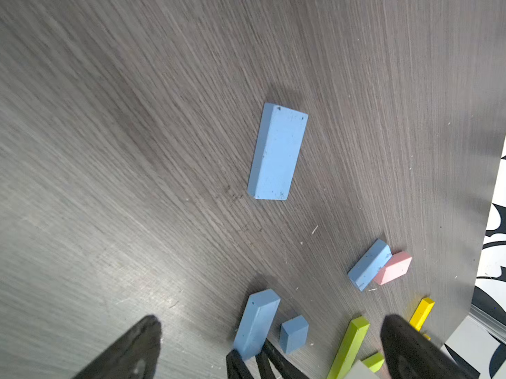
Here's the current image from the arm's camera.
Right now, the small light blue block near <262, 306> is eleven centimetres from the gripper tips.
